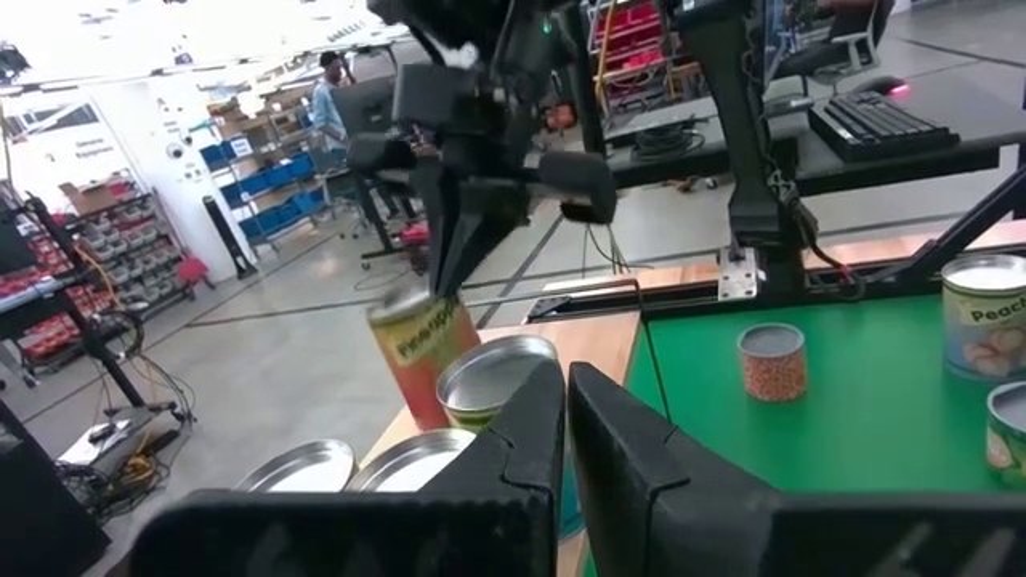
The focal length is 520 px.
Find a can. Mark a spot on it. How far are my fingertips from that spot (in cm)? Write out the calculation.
Where the fingertips would meet: pixel (565, 384), depth ≈ 11.0 cm
Can: pixel (425, 334), depth ≈ 34.9 cm
Forward = object depth − fingertip depth = 34.9 − 11.0 = 23.9 cm
Right of the fingertips ≈ -7.2 cm
Down from the fingertips ≈ 0.8 cm
Straight-line distance = √(forward² + right² + down²) = √(23.9² + (-7.2)² + 0.8²) = 25.0 cm
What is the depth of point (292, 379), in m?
3.065
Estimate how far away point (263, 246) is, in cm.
591.4
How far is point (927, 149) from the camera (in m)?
0.875
